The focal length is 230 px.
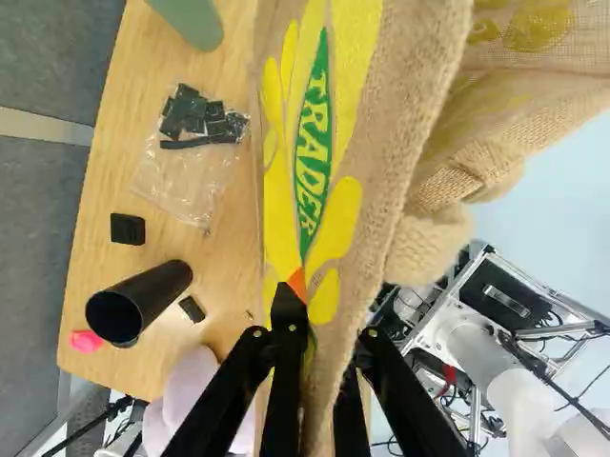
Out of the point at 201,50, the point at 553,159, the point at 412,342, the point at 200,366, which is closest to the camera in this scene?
the point at 201,50

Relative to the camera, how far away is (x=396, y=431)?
98 millimetres

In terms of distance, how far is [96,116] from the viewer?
44.1 cm

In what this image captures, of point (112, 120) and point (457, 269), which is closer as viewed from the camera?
point (112, 120)

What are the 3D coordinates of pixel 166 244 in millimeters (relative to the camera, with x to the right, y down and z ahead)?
(-298, 13, 467)

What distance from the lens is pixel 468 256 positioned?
28.16 inches

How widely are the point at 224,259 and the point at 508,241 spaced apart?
4.443 ft

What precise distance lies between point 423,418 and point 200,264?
47.7 centimetres

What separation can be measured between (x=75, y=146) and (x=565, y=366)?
4.743 ft

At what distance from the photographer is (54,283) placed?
1.628 ft

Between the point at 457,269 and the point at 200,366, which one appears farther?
the point at 457,269

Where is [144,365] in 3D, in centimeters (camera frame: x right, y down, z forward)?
(-39.2, 29.8, 52.9)

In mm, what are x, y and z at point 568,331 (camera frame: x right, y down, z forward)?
(675, 248, 577)

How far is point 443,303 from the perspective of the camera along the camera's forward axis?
0.666m

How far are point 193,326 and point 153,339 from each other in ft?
0.335

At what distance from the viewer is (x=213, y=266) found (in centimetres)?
47.6

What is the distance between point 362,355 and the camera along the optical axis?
0.121 metres

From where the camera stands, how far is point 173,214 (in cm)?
45.4

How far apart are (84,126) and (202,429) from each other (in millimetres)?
594

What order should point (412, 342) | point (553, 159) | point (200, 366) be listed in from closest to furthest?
point (200, 366), point (412, 342), point (553, 159)

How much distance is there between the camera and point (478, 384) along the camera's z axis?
55.3 cm

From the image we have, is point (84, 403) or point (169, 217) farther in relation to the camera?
point (84, 403)

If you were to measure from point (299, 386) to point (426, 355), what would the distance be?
0.889 meters
